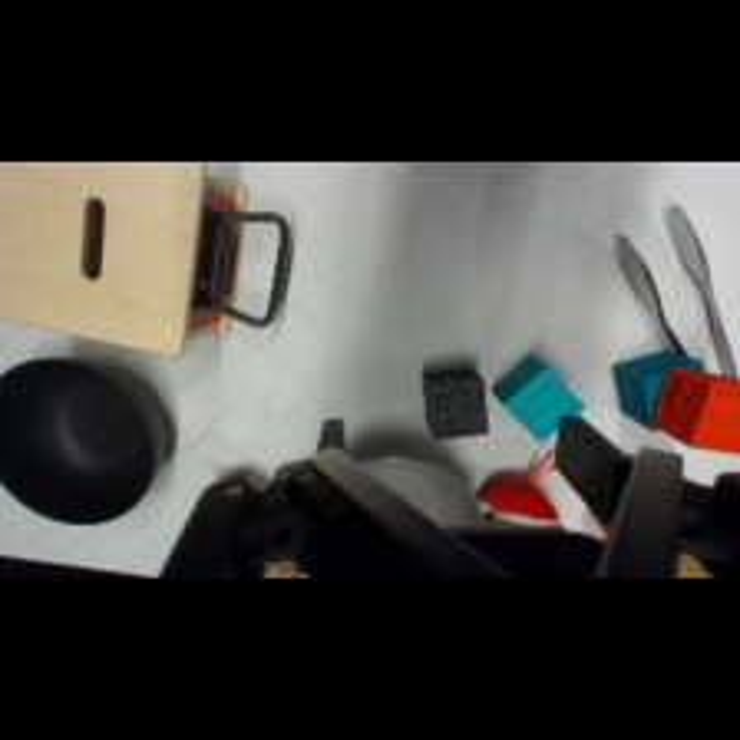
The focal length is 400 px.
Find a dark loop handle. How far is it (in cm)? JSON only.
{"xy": [222, 236], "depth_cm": 35.1}
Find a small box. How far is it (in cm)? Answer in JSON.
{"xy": [533, 394], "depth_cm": 38.0}
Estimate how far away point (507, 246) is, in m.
0.399
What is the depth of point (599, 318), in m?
0.412
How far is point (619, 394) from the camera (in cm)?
42.3
